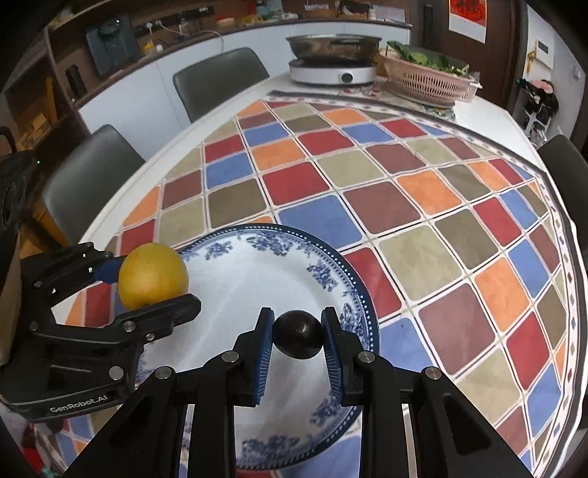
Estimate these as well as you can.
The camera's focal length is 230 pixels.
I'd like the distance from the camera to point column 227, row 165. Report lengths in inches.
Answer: around 12.1 inches
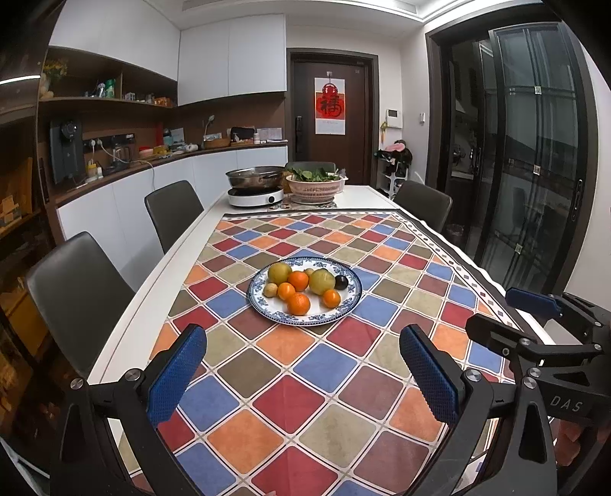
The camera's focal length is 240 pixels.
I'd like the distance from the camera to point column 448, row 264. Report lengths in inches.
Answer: around 21.0 inches
